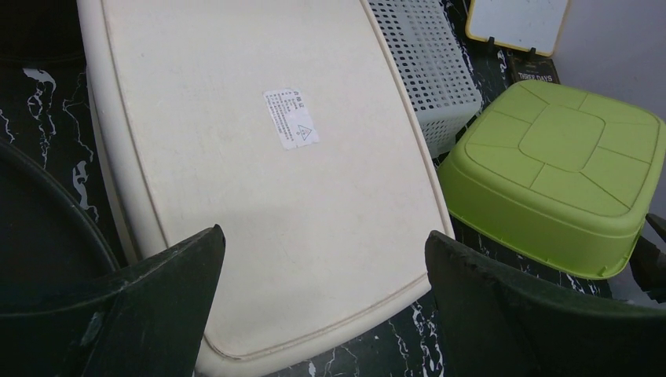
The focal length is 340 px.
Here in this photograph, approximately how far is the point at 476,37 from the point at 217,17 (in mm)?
611

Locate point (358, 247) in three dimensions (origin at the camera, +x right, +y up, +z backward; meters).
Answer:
(0.023, -0.041, -0.249)

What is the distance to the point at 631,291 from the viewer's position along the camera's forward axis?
709 millimetres

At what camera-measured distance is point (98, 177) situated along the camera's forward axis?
1.167 ft

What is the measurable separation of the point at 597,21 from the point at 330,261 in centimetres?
87.0

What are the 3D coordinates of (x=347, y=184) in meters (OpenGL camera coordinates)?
(0.016, 0.005, -0.260)

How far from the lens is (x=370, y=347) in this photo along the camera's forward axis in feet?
1.44

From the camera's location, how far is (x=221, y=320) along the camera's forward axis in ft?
0.64

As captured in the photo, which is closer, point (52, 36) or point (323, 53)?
point (323, 53)

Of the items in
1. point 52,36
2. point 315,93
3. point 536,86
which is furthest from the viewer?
point 536,86

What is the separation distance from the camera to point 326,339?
0.722ft

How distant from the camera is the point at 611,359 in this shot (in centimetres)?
5.4

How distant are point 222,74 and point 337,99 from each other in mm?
91

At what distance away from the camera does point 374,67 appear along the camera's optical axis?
304 millimetres

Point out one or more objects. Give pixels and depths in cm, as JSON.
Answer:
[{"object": "small sticker", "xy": [290, 118], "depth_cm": 25.4}]

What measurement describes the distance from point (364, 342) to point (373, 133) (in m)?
0.29

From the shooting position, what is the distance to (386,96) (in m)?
0.30
